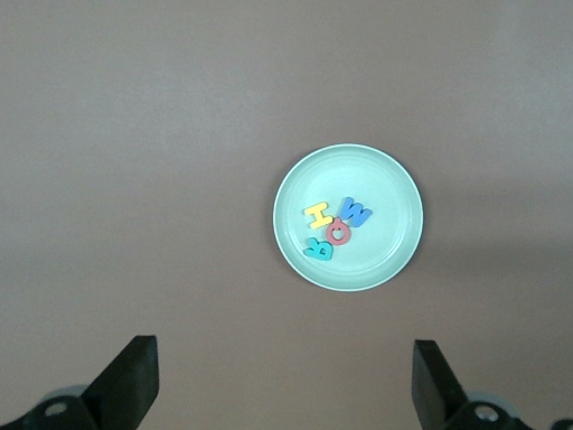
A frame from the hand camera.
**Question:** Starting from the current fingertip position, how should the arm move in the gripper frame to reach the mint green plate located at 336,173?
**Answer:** The fingertips need to go 4.1 centimeters right, 5.7 centimeters up and 43.7 centimeters forward.

